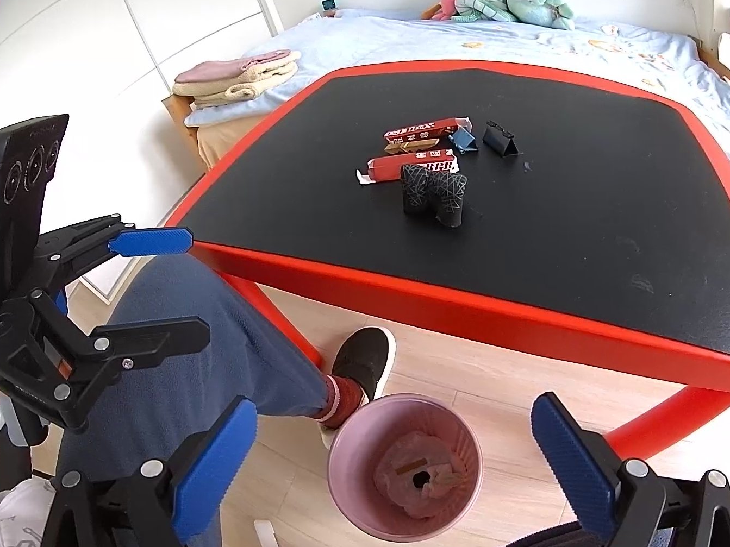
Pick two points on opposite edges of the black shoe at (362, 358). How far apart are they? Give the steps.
Real span ≈ 11.7 cm
Edges: (339, 350), (390, 369)
Span in pixels = √((390 - 339)² + (369 - 350)²) = 54 px
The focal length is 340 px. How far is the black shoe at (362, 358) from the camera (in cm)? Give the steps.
Distance from the camera = focal length × real span / span in pixels = 340 × 11.7 / 54 = 73.7 cm
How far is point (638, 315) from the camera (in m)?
0.178
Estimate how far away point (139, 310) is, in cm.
20.9
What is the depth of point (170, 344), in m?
0.114
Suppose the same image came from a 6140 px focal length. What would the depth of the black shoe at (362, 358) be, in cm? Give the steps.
Distance from the camera = focal length × real span / span in pixels = 6140 × 11.7 / 54 = 1330.3 cm
